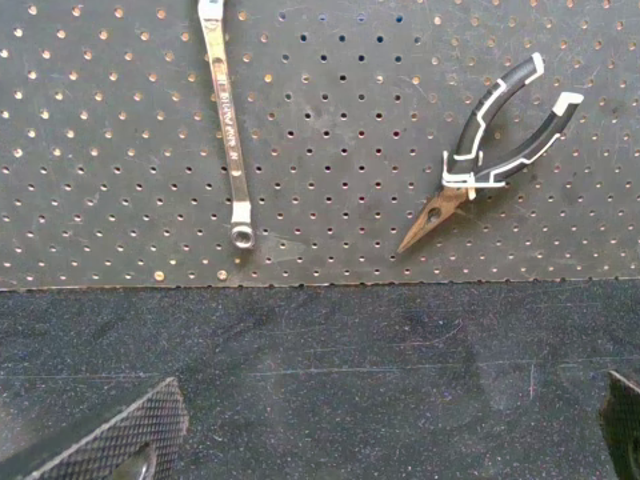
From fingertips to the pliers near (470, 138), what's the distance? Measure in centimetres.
It measures 24 centimetres.
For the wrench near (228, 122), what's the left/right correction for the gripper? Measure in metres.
Around 0.12 metres left.
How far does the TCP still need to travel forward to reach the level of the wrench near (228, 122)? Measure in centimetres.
22 centimetres from the fingertips.
